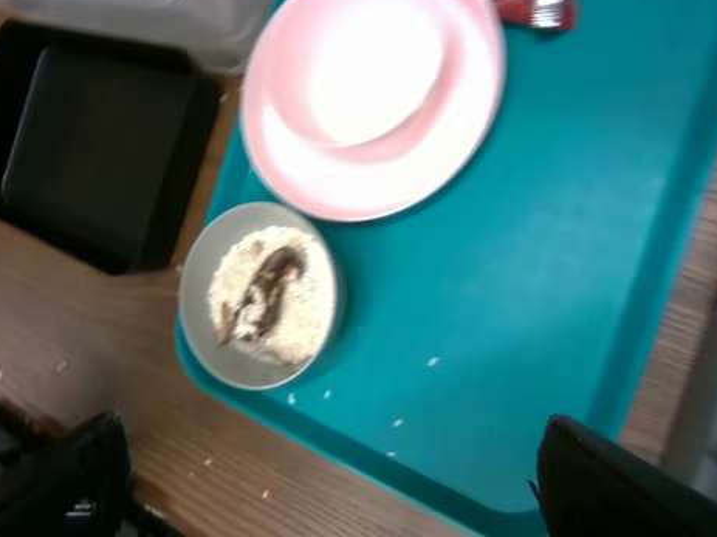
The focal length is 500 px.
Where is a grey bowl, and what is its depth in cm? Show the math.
Pixel: (234, 367)
Opposite edges: (260, 203), (260, 389)
Apparent span = 389 − 203 = 186 px
Physical span ≈ 12.3 cm
Distance = focal length × physical span / apparent span = 500 × 12.3 / 186 = 33.1 cm
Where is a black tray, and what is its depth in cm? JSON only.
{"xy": [96, 109], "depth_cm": 47.2}
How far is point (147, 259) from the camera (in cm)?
39.5
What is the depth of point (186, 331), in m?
0.34
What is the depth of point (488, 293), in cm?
30.7
